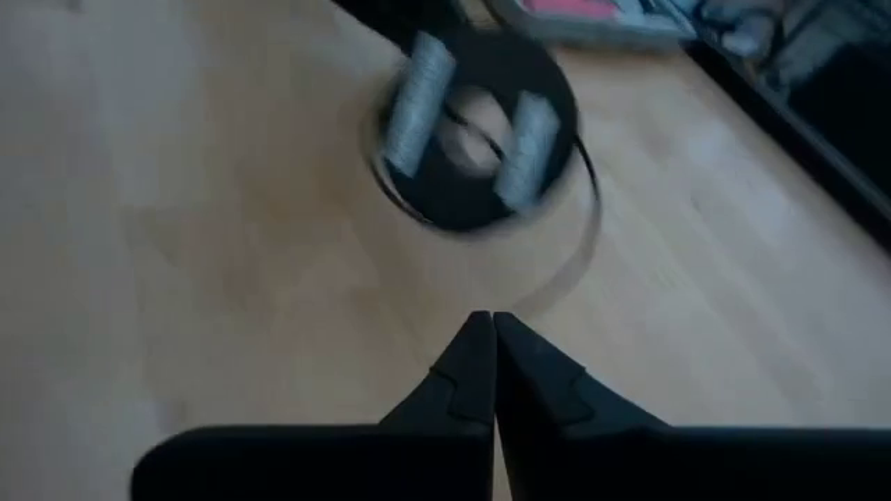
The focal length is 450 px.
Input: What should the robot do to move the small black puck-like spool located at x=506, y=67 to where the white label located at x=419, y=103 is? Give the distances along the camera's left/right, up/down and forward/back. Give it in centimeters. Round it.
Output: 3 centimeters left, 1 centimeter down, 0 centimeters back
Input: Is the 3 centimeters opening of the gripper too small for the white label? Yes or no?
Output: no
